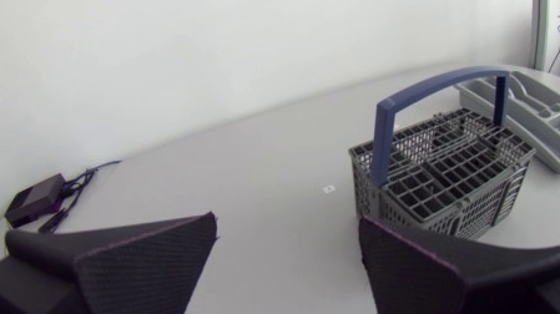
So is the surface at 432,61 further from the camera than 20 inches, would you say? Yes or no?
yes
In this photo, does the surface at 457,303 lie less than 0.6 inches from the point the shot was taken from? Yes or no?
no
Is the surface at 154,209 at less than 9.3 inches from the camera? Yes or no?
no
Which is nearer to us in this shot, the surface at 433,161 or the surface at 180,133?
surface at 433,161
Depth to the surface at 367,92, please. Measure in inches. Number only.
29.4
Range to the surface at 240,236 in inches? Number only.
16.8
